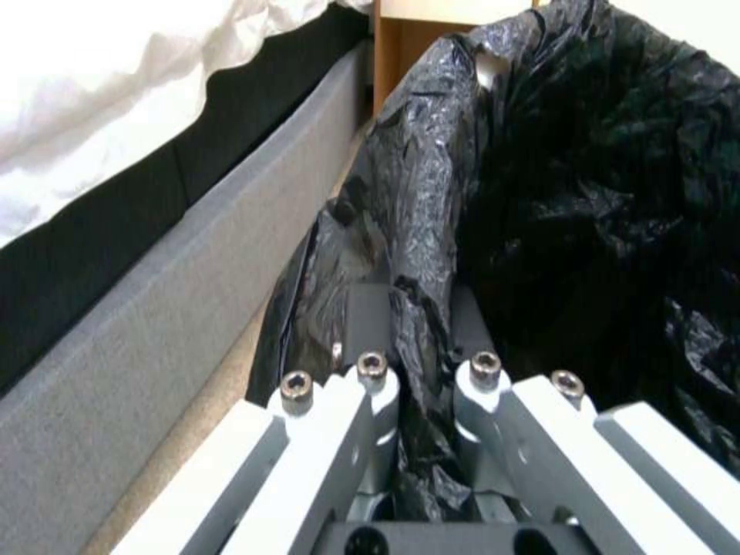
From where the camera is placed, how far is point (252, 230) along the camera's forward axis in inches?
24.28

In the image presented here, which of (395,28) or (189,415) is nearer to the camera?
(189,415)

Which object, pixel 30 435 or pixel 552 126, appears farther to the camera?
pixel 30 435

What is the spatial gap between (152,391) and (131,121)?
0.823ft

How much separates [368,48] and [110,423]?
3.319ft

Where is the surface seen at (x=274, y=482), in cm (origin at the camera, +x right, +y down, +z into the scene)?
(-1.7, 2.8, 6.8)

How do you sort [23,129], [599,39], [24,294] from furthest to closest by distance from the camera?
1. [24,294]
2. [23,129]
3. [599,39]

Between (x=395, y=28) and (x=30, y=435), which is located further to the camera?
(x=395, y=28)

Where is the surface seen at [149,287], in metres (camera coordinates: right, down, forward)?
(-0.254, 0.010, 0.433)

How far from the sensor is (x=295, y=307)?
0.143m

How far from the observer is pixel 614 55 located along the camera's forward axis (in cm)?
15.4

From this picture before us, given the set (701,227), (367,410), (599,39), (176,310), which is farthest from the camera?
(176,310)

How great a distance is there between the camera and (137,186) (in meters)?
0.421

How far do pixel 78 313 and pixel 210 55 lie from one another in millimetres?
242

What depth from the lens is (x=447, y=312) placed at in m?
0.106

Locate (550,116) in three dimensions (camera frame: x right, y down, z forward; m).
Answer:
(0.078, -0.052, 0.162)

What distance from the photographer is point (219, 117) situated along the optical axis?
0.549 meters

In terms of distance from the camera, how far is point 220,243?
0.541 metres

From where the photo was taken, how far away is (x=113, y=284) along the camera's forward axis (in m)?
0.405

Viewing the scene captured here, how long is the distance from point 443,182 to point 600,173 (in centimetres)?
10.6

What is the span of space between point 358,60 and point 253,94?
527 mm

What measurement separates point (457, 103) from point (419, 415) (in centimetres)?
8.3

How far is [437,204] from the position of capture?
0.382 feet
